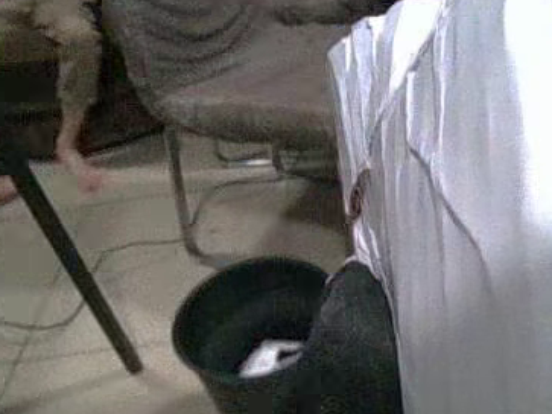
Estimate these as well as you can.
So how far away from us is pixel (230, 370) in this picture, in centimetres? about 101.6 cm
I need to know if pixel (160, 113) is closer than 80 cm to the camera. no
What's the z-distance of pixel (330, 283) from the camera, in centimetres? about 9.0 cm
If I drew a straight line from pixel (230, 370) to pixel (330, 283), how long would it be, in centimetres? about 96.5 cm
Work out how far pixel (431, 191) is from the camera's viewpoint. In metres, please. about 0.064 m
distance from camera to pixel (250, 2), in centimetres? about 128.1 cm
